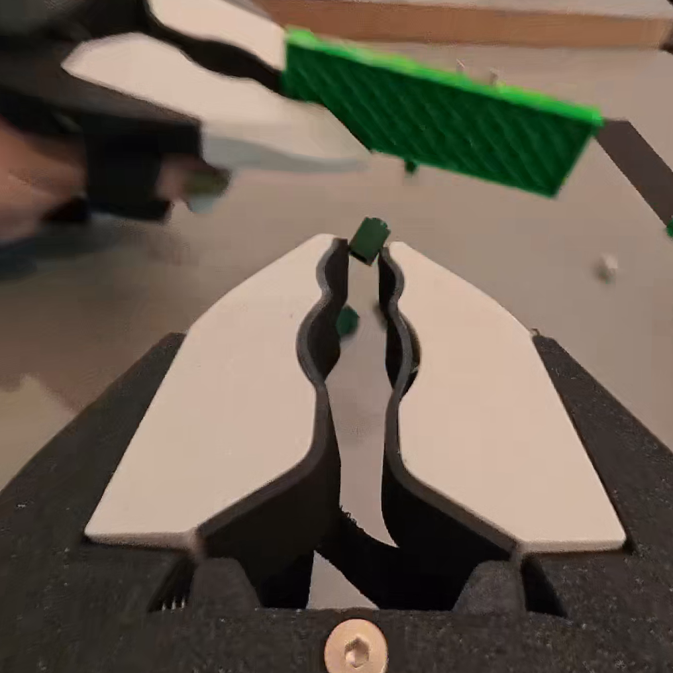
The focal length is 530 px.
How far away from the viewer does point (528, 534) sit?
6.5cm

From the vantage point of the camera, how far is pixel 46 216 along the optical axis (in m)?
0.237

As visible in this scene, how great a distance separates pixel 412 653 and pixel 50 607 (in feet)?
0.125

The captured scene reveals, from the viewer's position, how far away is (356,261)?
0.276m

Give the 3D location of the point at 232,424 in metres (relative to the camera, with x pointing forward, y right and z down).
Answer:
(0.080, -0.015, 0.012)

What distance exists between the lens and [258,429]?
0.079 meters

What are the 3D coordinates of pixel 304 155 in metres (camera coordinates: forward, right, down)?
(0.163, -0.010, -0.057)

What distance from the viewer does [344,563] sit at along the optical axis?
0.662ft

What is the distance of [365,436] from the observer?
0.228m

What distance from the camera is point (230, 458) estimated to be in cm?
7.5

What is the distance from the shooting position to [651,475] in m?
0.071

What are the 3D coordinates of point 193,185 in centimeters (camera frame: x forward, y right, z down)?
(17.9, -4.8, -5.2)

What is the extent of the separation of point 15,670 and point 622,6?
60.0 centimetres

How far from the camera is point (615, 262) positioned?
0.300 m
